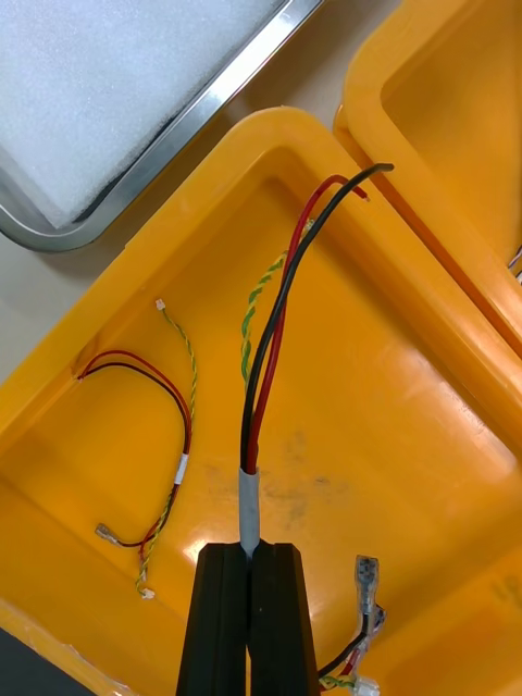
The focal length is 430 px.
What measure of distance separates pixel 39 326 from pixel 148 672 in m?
0.231

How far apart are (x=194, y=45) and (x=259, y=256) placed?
0.111 m

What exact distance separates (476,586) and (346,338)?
208 mm

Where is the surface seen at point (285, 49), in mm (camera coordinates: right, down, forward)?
(18, -155, 221)

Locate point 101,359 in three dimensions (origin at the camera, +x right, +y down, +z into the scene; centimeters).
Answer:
(-9.3, 0.7, 26.5)

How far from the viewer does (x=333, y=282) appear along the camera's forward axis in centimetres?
25.1

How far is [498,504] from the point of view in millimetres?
291

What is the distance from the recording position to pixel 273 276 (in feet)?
0.818

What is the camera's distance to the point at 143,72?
219 mm

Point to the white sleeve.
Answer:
(250, 506)

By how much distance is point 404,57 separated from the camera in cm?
16.3

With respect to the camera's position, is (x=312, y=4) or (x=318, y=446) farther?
(x=318, y=446)

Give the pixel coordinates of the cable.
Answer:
[273,355]

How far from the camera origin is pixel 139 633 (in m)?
0.288

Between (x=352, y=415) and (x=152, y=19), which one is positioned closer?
(x=152, y=19)

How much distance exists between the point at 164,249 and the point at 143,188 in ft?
0.164

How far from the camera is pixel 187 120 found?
0.665ft

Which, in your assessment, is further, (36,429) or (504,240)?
(36,429)

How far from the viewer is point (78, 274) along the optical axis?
0.254 meters
